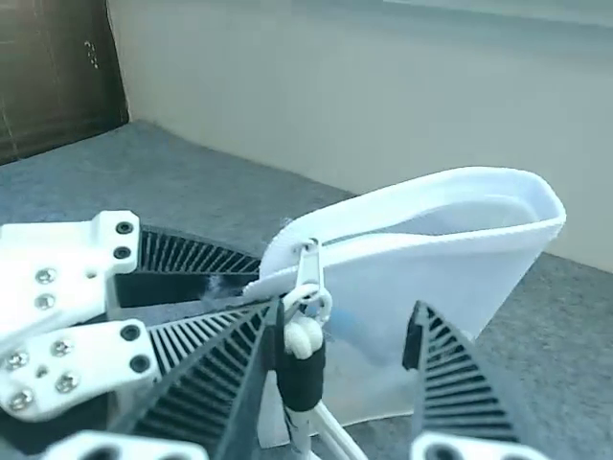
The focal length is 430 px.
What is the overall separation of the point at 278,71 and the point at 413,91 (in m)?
0.184

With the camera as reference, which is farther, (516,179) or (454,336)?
(516,179)

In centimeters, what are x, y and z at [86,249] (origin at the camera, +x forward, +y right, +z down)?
(14.6, -7.8, 0.7)

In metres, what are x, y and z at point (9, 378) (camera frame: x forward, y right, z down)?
(0.112, -0.080, 0.038)

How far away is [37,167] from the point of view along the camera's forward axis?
0.621 m

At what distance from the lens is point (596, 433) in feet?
1.016

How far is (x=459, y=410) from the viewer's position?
0.080m

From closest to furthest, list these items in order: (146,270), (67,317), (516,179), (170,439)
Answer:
(170,439) → (67,317) → (146,270) → (516,179)

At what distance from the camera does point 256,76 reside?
1.929 feet

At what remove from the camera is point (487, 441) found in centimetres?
7.3

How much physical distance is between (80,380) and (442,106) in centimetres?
45.4

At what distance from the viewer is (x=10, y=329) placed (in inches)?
4.57

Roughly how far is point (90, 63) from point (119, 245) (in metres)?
0.668

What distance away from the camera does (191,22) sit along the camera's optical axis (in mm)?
599

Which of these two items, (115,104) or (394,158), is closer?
(394,158)

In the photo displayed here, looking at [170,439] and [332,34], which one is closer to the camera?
[170,439]

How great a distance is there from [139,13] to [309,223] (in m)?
0.627

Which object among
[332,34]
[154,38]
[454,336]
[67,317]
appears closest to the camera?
[454,336]

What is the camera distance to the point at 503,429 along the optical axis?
76 mm

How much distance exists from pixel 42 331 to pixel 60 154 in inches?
25.03

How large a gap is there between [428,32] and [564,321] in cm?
31.7

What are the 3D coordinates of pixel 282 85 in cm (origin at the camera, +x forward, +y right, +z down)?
(57.5, -4.8, -19.2)

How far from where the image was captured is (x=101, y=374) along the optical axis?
12.2cm
